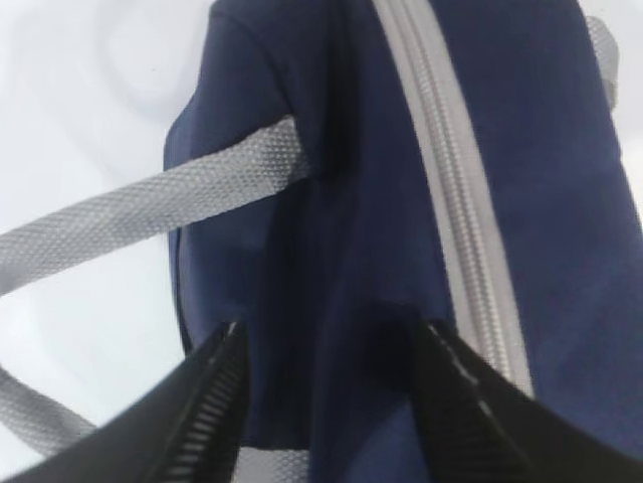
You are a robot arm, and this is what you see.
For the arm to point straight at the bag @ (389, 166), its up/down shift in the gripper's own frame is 5 centimeters up.
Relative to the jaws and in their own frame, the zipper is 3 centimeters to the right, 2 centimeters up and 1 centimeter back.
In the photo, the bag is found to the right of the gripper.
